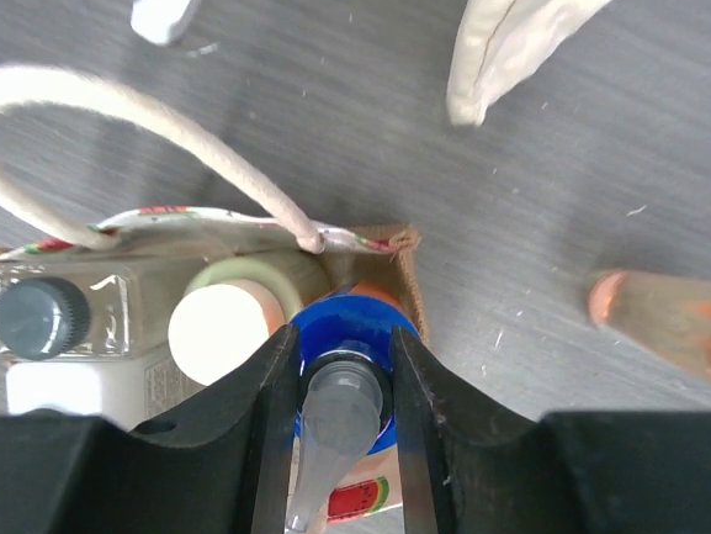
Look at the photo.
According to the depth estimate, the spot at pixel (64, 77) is 12.4 cm from the camera.
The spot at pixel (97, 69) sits 37.2 cm from the camera.
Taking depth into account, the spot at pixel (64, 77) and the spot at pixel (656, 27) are 38.0 cm apart.
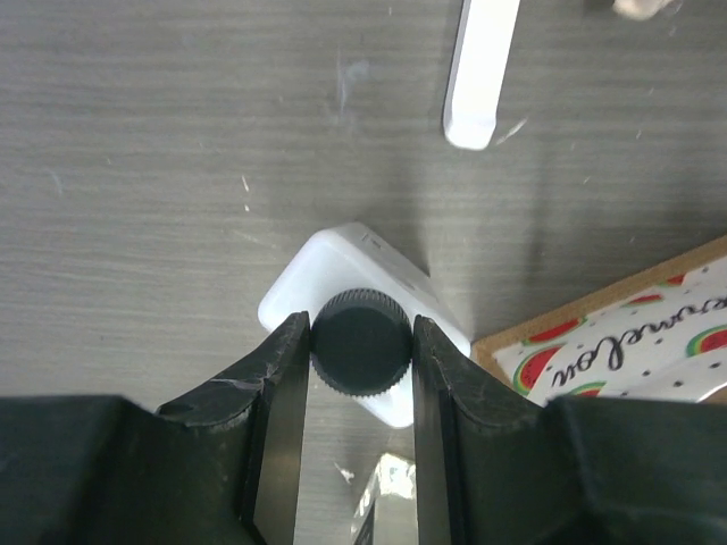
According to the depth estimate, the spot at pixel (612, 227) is 30.9 cm from the camera.
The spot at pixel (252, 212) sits 32.3 cm from the camera.
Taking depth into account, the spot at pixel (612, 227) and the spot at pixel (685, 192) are 5.2 cm apart.
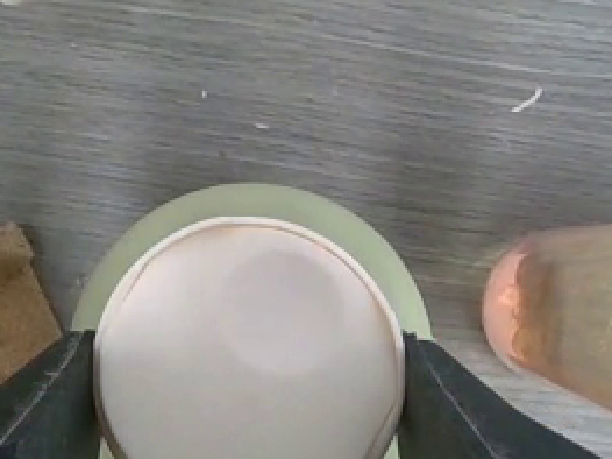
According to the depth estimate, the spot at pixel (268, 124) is 29.9 cm from the camera.
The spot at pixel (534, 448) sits 9.6 cm from the camera.
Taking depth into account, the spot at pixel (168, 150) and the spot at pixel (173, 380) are 16.8 cm apart.
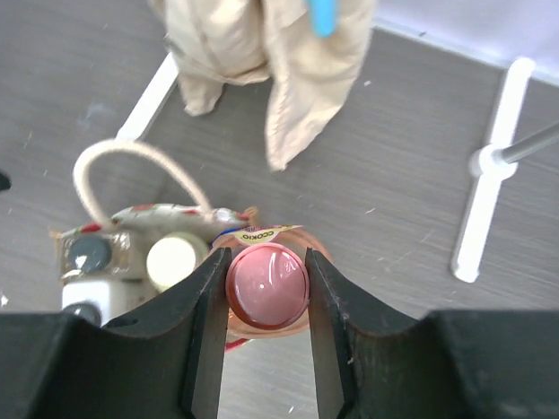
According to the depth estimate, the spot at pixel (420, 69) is 58.2 cm from the camera.
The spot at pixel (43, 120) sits 53.4 cm from the camera.
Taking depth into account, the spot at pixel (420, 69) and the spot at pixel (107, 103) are 50.6 cm apart.
